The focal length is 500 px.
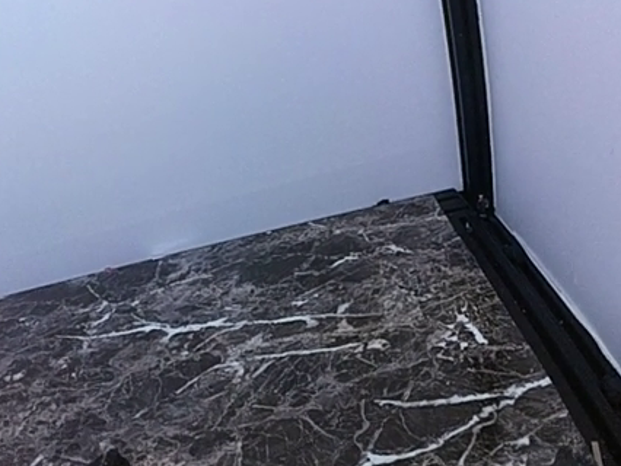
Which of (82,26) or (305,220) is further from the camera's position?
(305,220)

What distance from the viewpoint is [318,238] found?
20.59 inches

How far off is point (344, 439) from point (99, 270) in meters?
0.439

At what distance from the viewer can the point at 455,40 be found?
1.608 feet

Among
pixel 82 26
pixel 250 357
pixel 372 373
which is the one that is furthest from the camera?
pixel 82 26

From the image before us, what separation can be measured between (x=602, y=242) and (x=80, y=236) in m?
0.571

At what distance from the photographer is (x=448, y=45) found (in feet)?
1.672

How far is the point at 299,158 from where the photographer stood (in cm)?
56.2

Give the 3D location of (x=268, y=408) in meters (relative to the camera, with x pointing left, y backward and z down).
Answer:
(0.030, -0.334, 0.122)

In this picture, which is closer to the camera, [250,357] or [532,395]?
[532,395]

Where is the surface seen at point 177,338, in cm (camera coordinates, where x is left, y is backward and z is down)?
(11.8, -42.5, 9.3)

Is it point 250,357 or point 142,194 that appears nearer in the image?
point 250,357

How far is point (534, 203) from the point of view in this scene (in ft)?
1.486

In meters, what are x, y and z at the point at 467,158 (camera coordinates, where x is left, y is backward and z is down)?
(-0.180, -0.553, -0.087)

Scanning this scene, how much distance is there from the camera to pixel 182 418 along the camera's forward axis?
341mm

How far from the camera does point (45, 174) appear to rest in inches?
21.48

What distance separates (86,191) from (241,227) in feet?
0.640

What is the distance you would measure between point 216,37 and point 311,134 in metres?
0.151

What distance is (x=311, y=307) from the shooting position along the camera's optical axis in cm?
42.3

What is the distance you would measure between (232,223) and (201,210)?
0.040 m

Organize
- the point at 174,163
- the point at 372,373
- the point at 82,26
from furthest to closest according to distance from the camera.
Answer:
the point at 174,163
the point at 82,26
the point at 372,373

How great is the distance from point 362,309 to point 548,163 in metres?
0.208

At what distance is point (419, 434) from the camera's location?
28.6 centimetres
